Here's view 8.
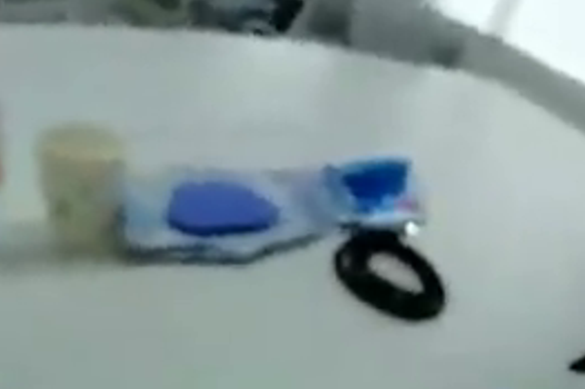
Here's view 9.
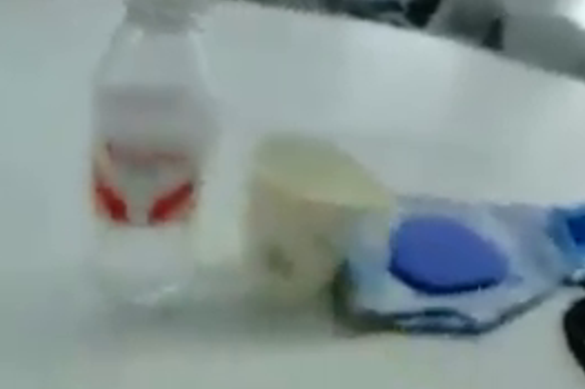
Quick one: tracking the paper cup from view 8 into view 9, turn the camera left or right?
Right
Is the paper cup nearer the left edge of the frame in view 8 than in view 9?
Yes
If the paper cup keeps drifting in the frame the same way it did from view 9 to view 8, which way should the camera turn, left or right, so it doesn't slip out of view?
Left
